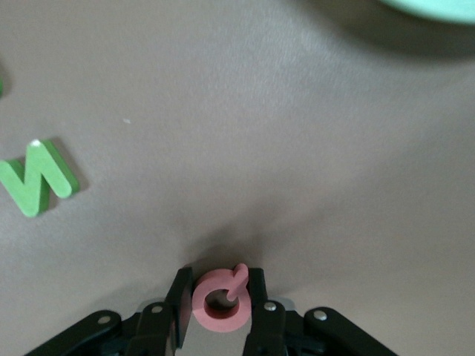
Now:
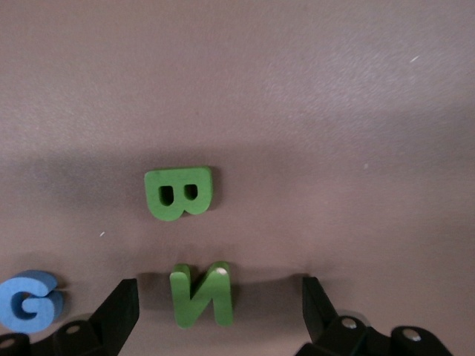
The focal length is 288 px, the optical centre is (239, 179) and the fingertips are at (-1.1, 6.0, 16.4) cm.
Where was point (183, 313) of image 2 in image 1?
[24, 199]
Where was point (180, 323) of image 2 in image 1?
[26, 210]
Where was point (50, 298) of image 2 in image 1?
out of view
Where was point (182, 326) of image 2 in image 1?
[30, 213]
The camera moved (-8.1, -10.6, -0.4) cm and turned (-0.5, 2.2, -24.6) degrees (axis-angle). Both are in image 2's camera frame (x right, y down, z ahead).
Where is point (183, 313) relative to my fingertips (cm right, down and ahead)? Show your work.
Match in image 1: (24, 199)
Lens distortion: small
With the camera's turn undone = (24, 199) rotated by (0.5, -2.2, 24.6) degrees = (19, 101)
Parallax in y = 101 - 313 = -212 px
Pixels from centre = 101 - 179 = -78 px
Depth = (focal length × move down - pixels from centre × move ahead) / parallax = (288 × (-10.6) - (-78) × (-0.4)) / (-212) = (-3052.8 - 31.2) / (-212) = -3084 / (-212) = 14.5 cm
Right of the camera = (x - centre x) × depth / focal length = (183 - 239) × 14.5 / 288 = -2.8 cm
Down from the camera = (y - centre y) × depth / focal length = (313 - 179) × 14.5 / 288 = 6.7 cm
Offset = (right, down, depth) - fingertips = (-2.8, 6.7, 14.5) - (-1.1, 6.0, 16.4) = (-1.7, 0.7, -1.9) cm
Between the fingers? yes
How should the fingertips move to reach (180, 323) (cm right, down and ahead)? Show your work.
Match in image 1: (26, 210)
Lens distortion: small
With the camera's turn undone = (26, 210) rotated by (0.5, -2.2, 24.6) degrees = (16, 112)
Parallax in y = 112 - 323 = -211 px
Pixels from centre = 112 - 179 = -67 px
Depth = (focal length × move down - pixels from centre × move ahead) / parallax = (288 × (-10.6) - (-67) × (-0.4)) / (-211) = (-3052.8 - 26.8) / (-211) = -3079.6 / (-211) = 14.6 cm
Right of the camera = (x - centre x) × depth / focal length = (180 - 239) × 14.6 / 288 = -3.0 cm
Down from the camera = (y - centre y) × depth / focal length = (323 - 179) × 14.6 / 288 = 7.3 cm
Offset = (right, down, depth) - fingertips = (-3.0, 7.3, 14.6) - (-1.1, 6.0, 16.4) = (-1.9, 1.3, -1.8) cm
Between the fingers? maybe
